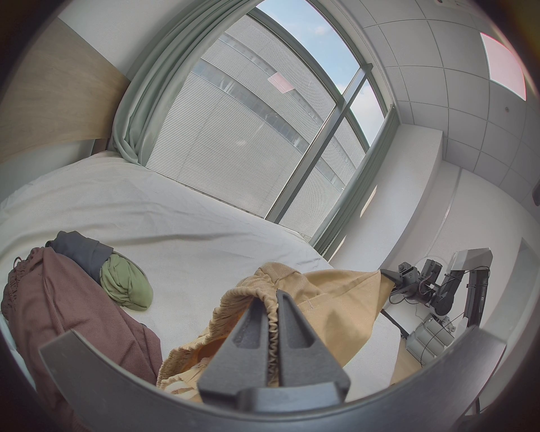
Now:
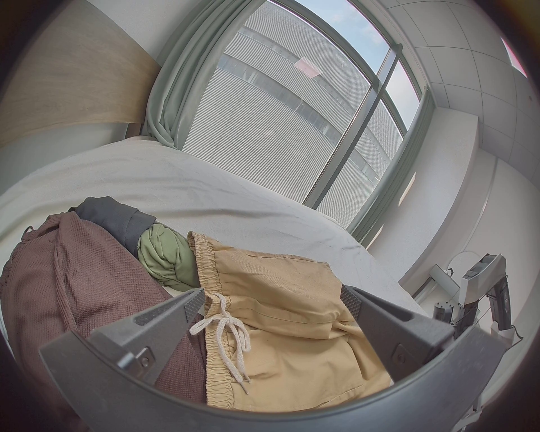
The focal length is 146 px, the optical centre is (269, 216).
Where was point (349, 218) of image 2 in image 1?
[314, 227]
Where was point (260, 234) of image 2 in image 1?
[209, 256]
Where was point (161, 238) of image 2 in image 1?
[117, 268]
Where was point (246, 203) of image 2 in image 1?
[201, 224]
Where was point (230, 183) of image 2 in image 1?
[189, 203]
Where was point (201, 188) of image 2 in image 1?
[158, 212]
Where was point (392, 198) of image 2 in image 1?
[354, 211]
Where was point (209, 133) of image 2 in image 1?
[174, 149]
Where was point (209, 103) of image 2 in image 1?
[174, 120]
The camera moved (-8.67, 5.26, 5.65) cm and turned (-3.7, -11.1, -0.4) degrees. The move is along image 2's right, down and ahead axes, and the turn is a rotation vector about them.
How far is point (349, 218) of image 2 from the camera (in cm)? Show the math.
Same point in image 1: (314, 227)
Lens distortion: too large to triangulate
Estimated depth ~ 174.6 cm
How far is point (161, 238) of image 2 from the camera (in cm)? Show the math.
Same point in image 1: (117, 268)
Lens distortion: too large to triangulate
Estimated depth ~ 20.3 cm
